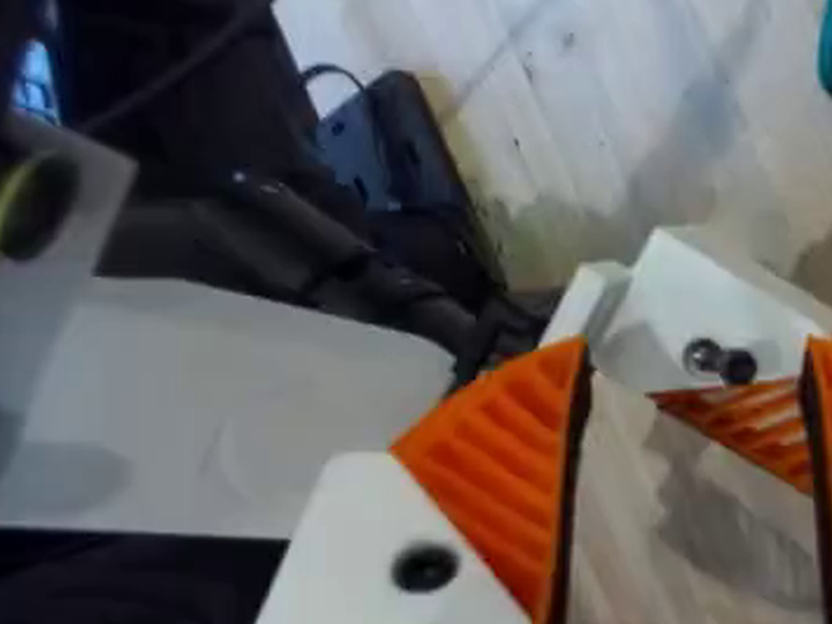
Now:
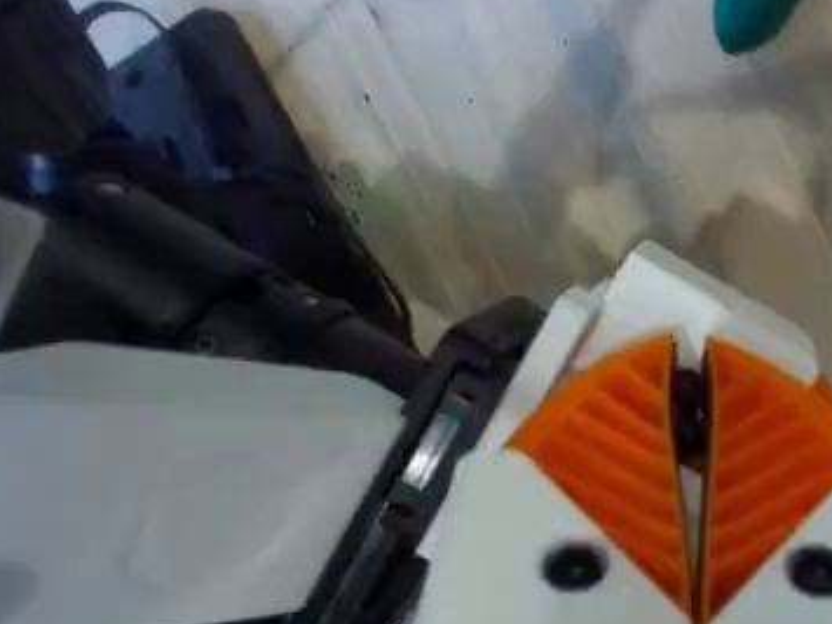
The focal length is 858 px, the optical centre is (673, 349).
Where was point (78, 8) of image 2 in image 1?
[302, 68]
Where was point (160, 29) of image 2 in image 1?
[360, 87]
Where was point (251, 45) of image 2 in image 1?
[428, 100]
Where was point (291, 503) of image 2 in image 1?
[359, 439]
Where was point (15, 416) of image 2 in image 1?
[137, 319]
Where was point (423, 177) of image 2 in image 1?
[557, 211]
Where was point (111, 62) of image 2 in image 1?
[322, 113]
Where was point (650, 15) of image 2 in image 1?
[763, 64]
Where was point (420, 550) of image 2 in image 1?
hidden
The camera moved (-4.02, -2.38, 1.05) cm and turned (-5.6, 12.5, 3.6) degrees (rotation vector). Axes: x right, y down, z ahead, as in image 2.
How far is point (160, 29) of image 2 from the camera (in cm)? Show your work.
In image 1: (360, 87)
Lens distortion: small
With the camera's turn undone = (360, 87) rotated by (5.6, -12.5, -3.6) degrees = (86, -16)
Shift in x = 86 − 160 = -74 px
Pixels from centre = 86 − 673 = -587 px
Depth = (focal length × move right − pixels from centre × move ahead) / shift = (858 × (-4.02) − (-587) × 1.05) / (-74) = (-3449.16 − (-616.35)) / (-74) = -2832.81 / (-74) = 38.3 cm
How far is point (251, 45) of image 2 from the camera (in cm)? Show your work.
In image 1: (428, 100)
Lens distortion: small
With the camera's turn undone = (428, 100) rotated by (5.6, -12.5, -3.6) degrees = (174, 1)
Shift in x = 174 − 251 = -77 px
Pixels from centre = 174 − 673 = -499 px
Depth = (focal length × move right − pixels from centre × move ahead) / shift = (858 × (-4.02) − (-499) × 1.05) / (-77) = (-3449.16 − (-523.95)) / (-77) = -2925.21 / (-77) = 38.0 cm
